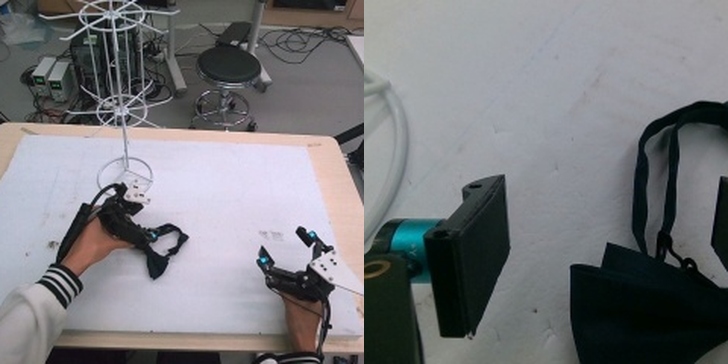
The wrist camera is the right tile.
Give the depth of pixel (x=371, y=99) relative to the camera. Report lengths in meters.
about 0.189 m
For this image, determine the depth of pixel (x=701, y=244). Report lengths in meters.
about 0.129 m
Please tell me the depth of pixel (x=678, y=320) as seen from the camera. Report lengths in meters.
about 0.088 m
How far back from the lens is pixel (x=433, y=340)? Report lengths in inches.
about 5.3 in
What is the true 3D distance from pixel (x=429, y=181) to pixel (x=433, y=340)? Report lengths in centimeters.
about 7.0 cm
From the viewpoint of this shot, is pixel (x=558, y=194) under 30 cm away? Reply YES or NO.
YES
